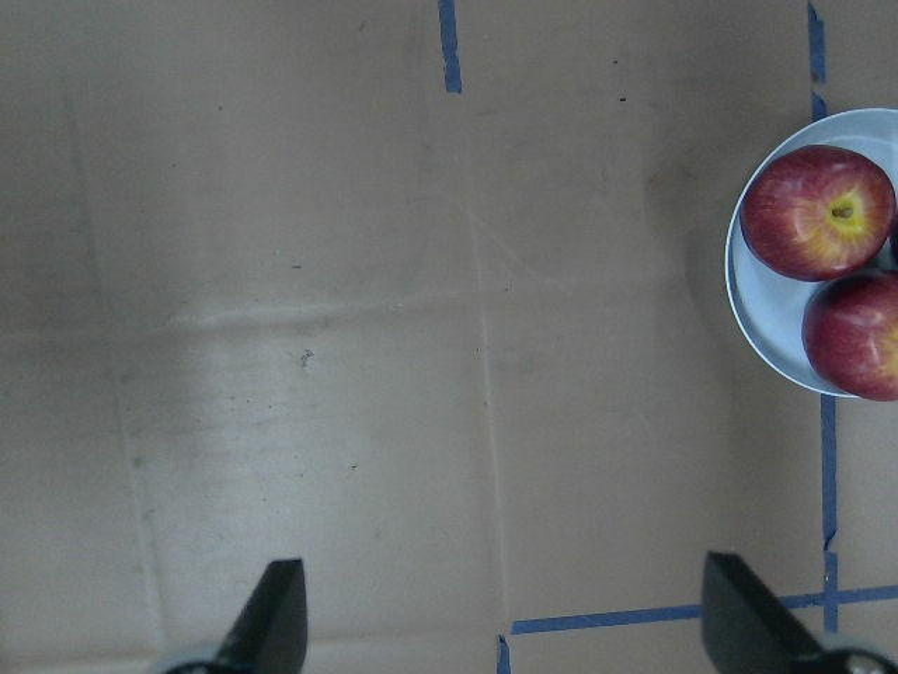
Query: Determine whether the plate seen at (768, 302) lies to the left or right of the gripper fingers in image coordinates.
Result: Right.
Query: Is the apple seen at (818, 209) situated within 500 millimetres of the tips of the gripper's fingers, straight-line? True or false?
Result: True.
